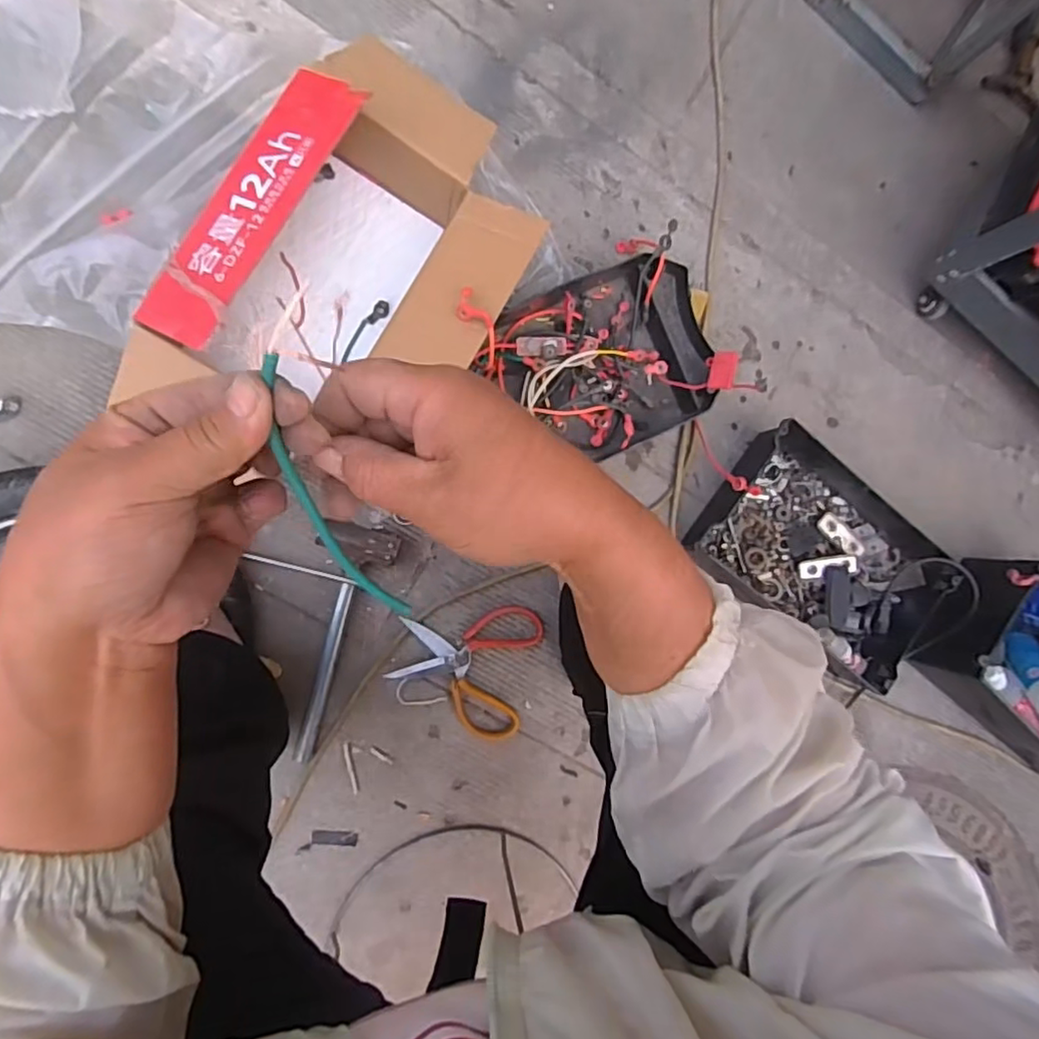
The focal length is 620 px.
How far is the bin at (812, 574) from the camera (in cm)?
85.5
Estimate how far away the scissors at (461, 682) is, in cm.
80.0
